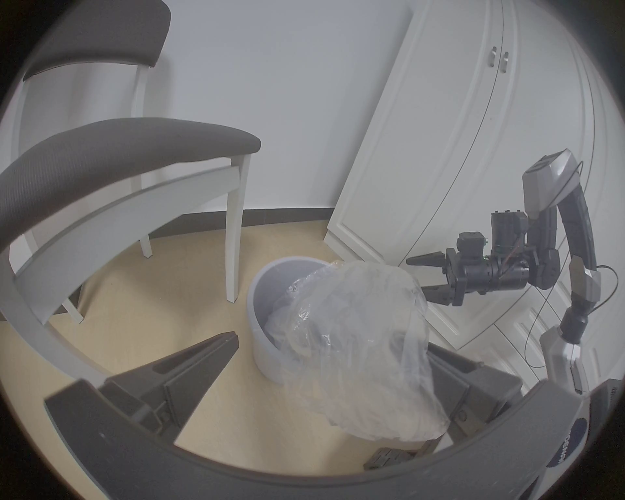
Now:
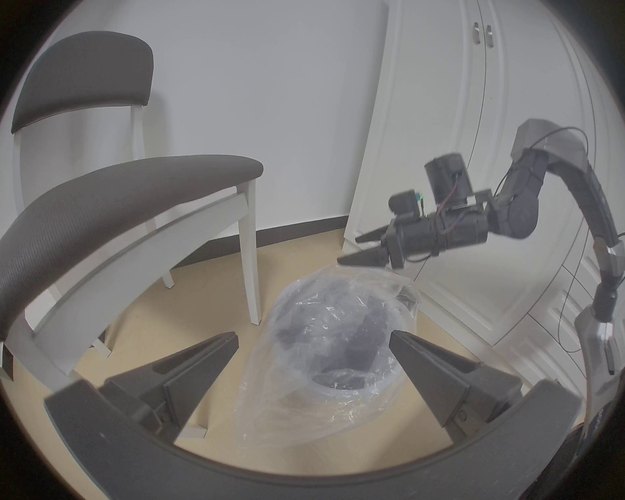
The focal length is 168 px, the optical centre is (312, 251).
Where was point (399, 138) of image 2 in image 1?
[395, 141]
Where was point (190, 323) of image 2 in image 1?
[165, 294]
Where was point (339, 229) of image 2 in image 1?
[322, 220]
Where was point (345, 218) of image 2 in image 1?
[330, 210]
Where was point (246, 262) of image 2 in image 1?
[229, 239]
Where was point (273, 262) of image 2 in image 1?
[254, 243]
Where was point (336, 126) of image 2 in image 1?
[336, 119]
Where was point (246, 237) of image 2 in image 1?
[233, 213]
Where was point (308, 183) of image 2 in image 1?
[299, 169]
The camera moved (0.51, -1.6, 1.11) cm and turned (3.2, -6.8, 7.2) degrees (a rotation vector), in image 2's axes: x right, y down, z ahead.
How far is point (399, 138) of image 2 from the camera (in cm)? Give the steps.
In image 1: (395, 141)
Lens distortion: too large to triangulate
Depth by eye ≈ 49.4 cm
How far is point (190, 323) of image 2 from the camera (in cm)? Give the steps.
In image 1: (165, 294)
Lens distortion: too large to triangulate
Depth by eye ≈ 41.8 cm
